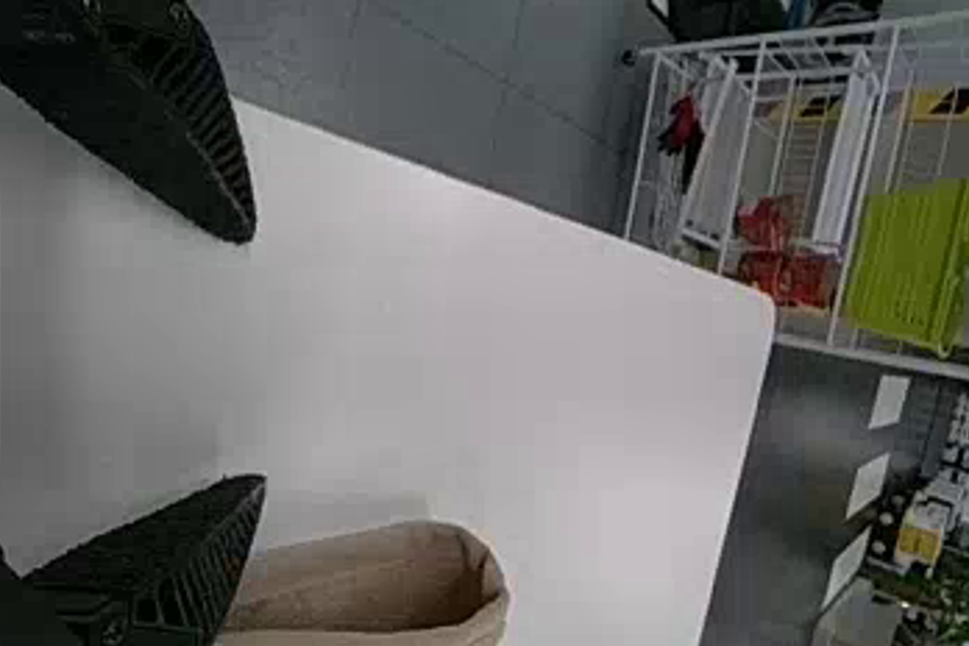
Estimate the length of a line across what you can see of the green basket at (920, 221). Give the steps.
Physical span ≈ 32.9 cm
Opposite edges: (896, 339), (932, 184)
Span in pixels = √((932 − 896)² + (339 − 184)²) = 159 px
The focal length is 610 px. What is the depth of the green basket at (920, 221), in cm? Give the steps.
Distance from the camera = focal length × physical span / span in pixels = 610 × 32.9 / 159 = 126.2 cm
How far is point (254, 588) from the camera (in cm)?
19.2
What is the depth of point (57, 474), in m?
0.148
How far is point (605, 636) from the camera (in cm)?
40.2
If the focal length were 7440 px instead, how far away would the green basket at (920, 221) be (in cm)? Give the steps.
Distance from the camera = focal length × physical span / span in pixels = 7440 × 32.9 / 159 = 1539.5 cm
